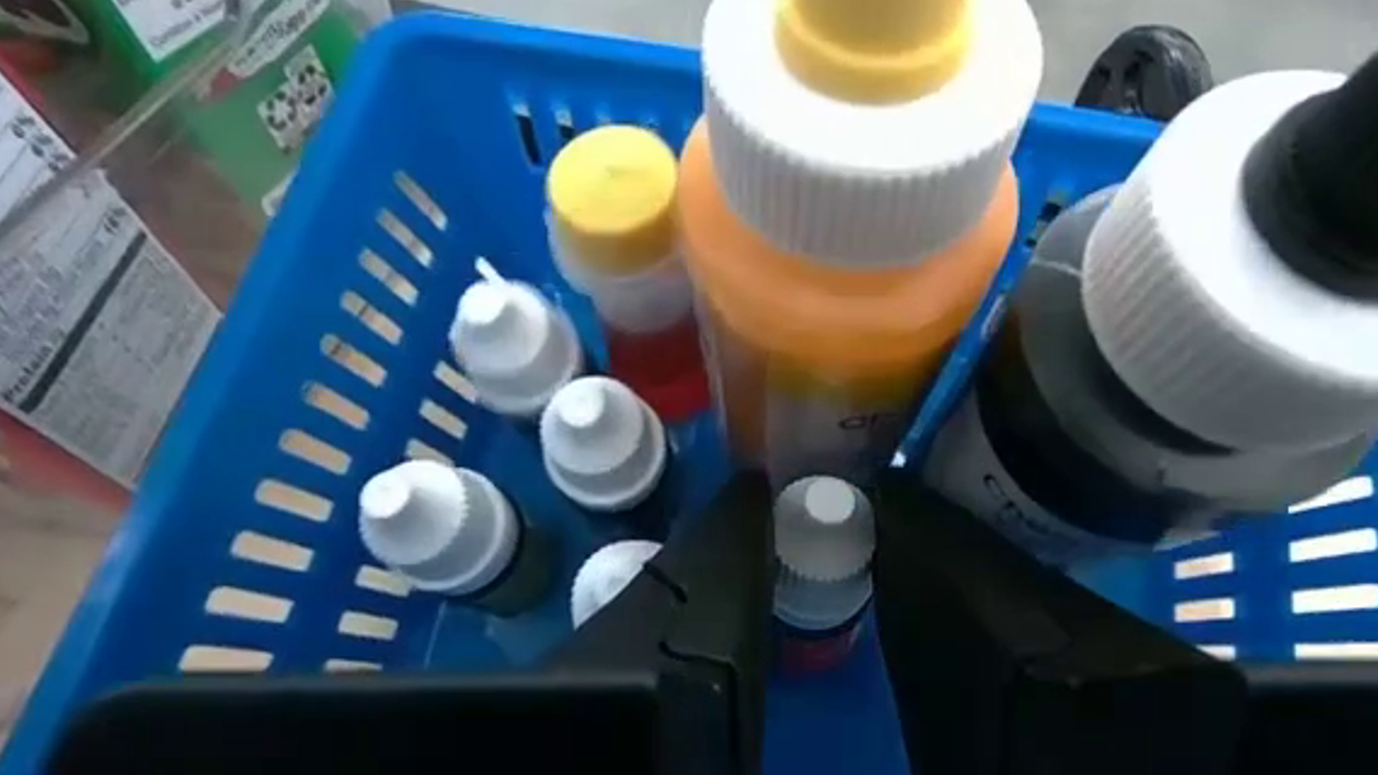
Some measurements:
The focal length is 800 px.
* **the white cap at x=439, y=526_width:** 1 inch
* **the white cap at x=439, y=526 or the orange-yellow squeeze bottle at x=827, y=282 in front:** the orange-yellow squeeze bottle
